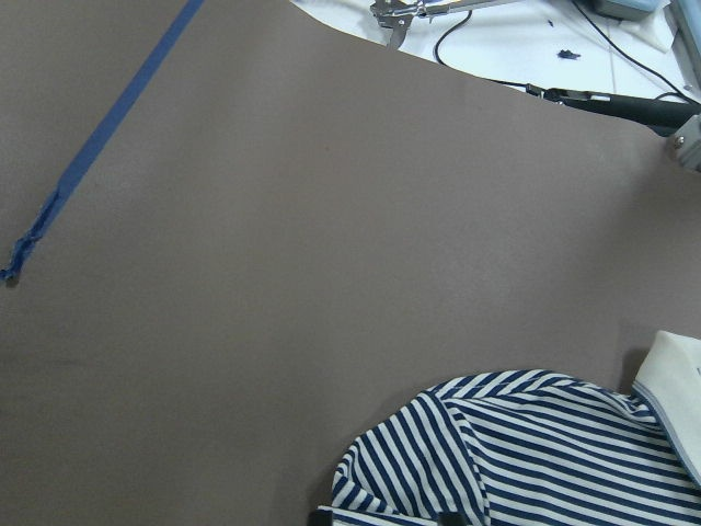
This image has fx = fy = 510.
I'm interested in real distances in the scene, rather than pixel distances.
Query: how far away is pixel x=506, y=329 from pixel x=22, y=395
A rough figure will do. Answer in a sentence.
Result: The actual distance between pixel x=22, y=395 and pixel x=506, y=329 is close to 23 centimetres.
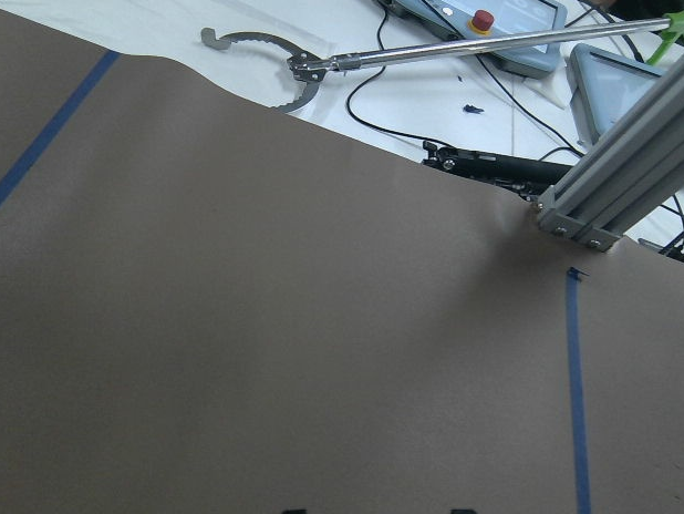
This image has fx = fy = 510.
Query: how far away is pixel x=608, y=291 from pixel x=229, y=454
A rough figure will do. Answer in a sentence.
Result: The actual distance between pixel x=229, y=454 and pixel x=608, y=291 is close to 32 centimetres.
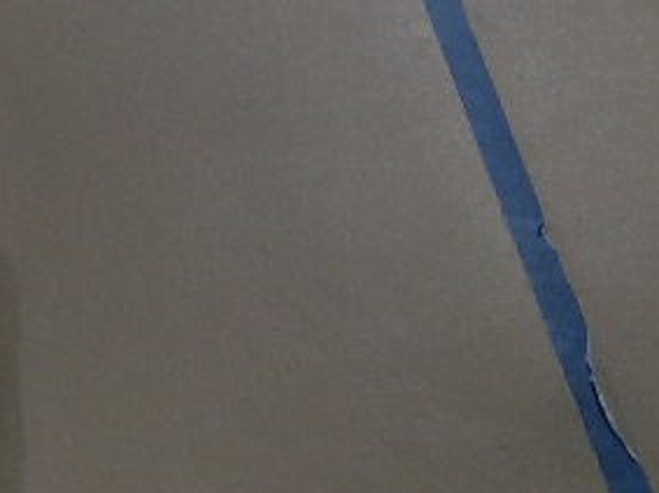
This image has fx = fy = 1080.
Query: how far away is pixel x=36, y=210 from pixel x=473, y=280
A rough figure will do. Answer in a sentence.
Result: The actual distance between pixel x=473, y=280 and pixel x=36, y=210 is close to 14 centimetres.
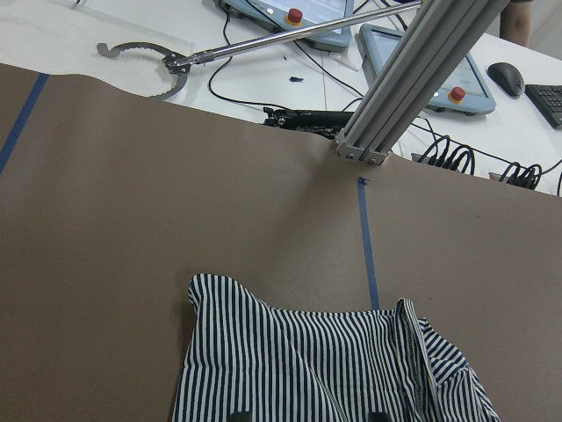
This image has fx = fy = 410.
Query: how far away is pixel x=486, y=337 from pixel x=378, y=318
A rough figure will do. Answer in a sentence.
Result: The actual distance between pixel x=378, y=318 and pixel x=486, y=337 is close to 14 centimetres.
